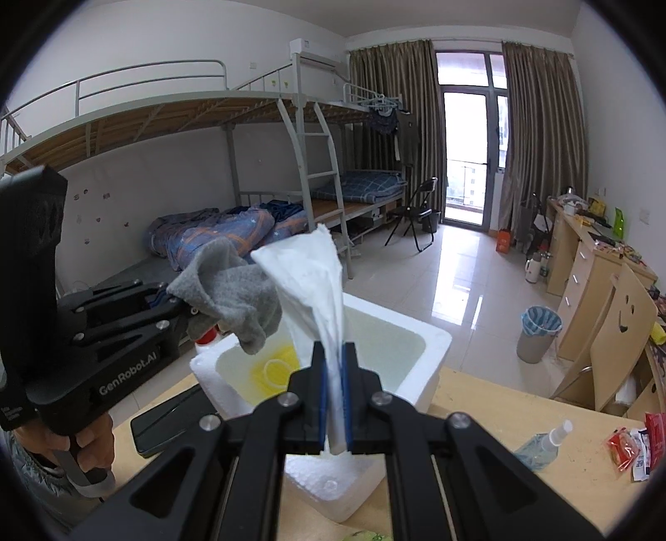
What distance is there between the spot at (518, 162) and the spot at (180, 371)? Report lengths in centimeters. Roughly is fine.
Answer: 375 centimeters
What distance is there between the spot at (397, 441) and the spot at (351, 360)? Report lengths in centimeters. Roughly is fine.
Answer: 4 centimeters
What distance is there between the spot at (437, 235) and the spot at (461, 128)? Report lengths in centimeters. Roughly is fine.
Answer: 154 centimeters
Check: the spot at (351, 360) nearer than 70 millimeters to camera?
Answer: No
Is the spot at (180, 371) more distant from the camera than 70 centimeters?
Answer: Yes
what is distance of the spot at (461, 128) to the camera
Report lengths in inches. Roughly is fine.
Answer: It's roughly 102 inches from the lens.
